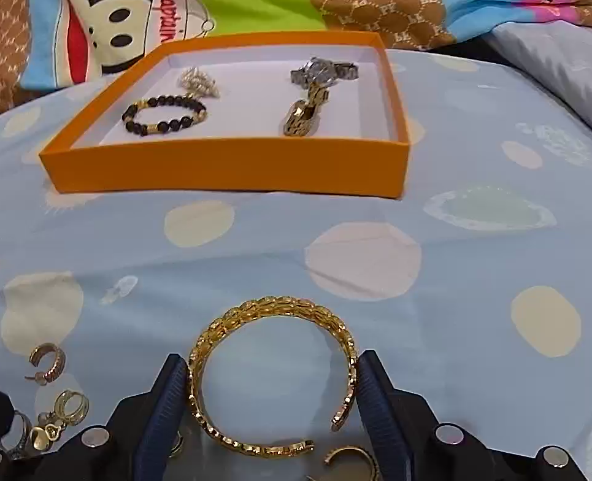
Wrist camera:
camera distance: pixel [75, 289] less than pixel [172, 357]?
Answer: no
Estimate how far pixel [138, 211] lies from pixel [95, 460] in the physical scene. (in inches)
Answer: about 5.8 inches
What's the z-distance of pixel [561, 184] from the camera? (in inches)
Answer: about 7.5 inches
Say how much deeper pixel [489, 264] sits than pixel [103, 469]. (in inches)
Answer: about 3.5 inches
distance camera pixel [95, 460]
(in inches)
Answer: about 2.4 inches
Could you estimate how far pixel [138, 211] is from the camera? (in inches)
Answer: about 7.4 inches
Checking: how far is pixel [172, 357] from pixel [75, 289]? (in inches)
Answer: about 3.0 inches
